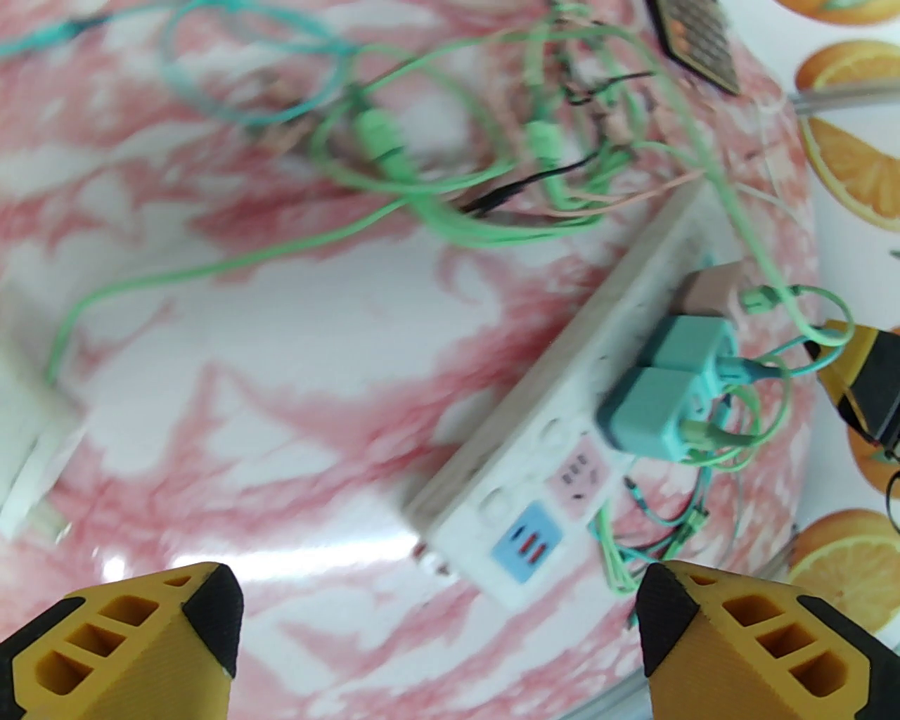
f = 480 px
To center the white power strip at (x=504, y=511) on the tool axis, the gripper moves 3.9 centimeters right and 6.8 centimeters down.
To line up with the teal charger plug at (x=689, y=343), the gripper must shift right.
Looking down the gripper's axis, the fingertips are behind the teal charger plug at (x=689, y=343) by 13.0 centimeters.
